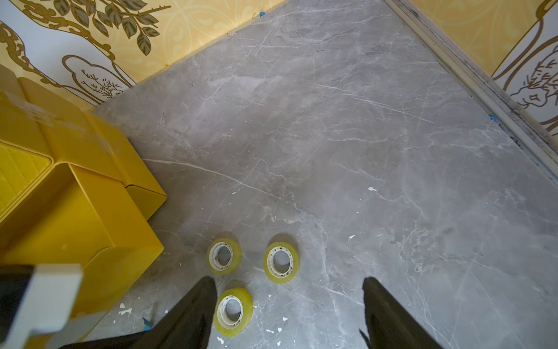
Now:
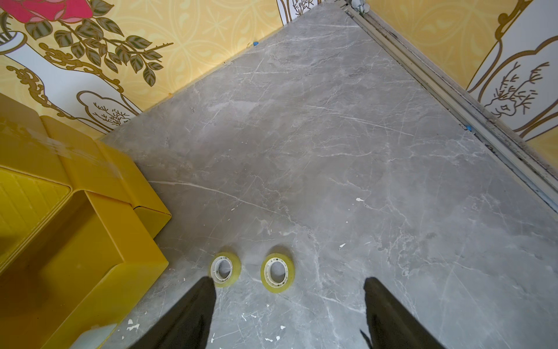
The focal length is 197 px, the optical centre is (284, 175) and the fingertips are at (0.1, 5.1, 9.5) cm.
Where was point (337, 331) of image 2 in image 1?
[343, 325]
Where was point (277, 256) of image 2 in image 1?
[281, 245]
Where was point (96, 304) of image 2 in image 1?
[83, 290]
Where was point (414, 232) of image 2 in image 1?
[430, 226]
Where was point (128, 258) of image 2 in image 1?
[117, 241]
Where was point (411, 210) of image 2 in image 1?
[427, 202]
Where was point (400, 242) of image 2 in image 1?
[414, 236]
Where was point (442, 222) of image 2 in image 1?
[461, 217]
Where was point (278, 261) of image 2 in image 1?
[282, 250]
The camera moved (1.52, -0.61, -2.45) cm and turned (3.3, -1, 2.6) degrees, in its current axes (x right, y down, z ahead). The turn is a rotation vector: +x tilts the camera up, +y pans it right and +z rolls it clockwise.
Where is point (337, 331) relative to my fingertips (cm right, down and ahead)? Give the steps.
Same point in image 1: (343, 325)
Lens distortion: small
Without the rotation = (343, 325) rotated by (-3.3, 1, -2.6) degrees = (357, 342)
Disparity in x = 357 - 337 = 20 px
Pixels from centre = 357 - 284 = 73 px
Depth = (focal length * move right - pixels from centre * move ahead) / disparity = (197 * 1.52 - 73 * (-2.45)) / 20 = (299.44 - (-178.85)) / 20 = 478.29 / 20 = 23.9 cm
Right of the camera ≈ 6.4 cm
Down from the camera ≈ 17.7 cm
Offset = (right, down, depth) - fingertips = (6.4, 17.7, 23.9) - (0.1, 5.1, 9.5) = (6.3, 12.6, 14.4) cm
Would the fingertips close on that exact spot? no
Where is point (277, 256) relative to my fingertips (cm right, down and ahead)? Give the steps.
Same point in image 1: (281, 245)
Lens distortion: small
Without the rotation = (281, 245) rotated by (-3.3, 1, -2.6) degrees = (288, 258)
Disparity in x = 288 - 277 = 11 px
Pixels from centre = 288 - 284 = 4 px
Depth = (focal length * move right - pixels from centre * move ahead) / disparity = (197 * 1.52 - 4 * (-2.45)) / 11 = (299.44 - (-9.8)) / 11 = 309.24 / 11 = 28.1 cm
Right of the camera ≈ -1.0 cm
Down from the camera ≈ 10.7 cm
Offset = (right, down, depth) - fingertips = (-1.0, 10.7, 28.1) - (0.1, 5.1, 9.5) = (-1.1, 5.6, 18.6) cm
Would the fingertips close on that exact spot? no
